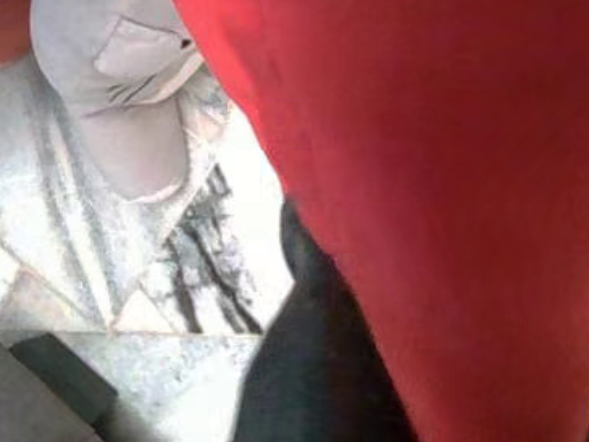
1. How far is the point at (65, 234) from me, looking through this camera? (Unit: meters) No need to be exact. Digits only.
0.82
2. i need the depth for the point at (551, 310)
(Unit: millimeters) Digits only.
66
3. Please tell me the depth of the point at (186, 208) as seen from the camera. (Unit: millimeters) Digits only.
747
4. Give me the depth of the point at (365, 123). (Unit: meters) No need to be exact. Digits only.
0.06
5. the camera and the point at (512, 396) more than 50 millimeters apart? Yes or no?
yes
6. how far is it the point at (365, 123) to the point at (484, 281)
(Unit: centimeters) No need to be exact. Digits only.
2
